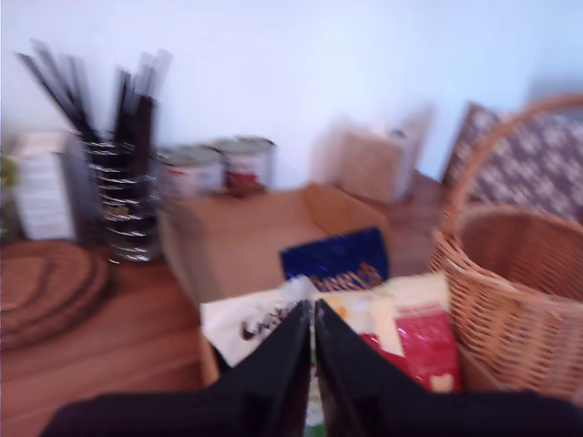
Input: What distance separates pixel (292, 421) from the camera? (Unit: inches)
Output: 3.8 in or so.
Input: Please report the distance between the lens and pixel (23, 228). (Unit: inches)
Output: 21.4 in from the camera.
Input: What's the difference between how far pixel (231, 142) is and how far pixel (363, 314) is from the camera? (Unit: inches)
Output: It's 12.3 in deeper.
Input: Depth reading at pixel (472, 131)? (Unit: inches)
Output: Around 32.7 in.
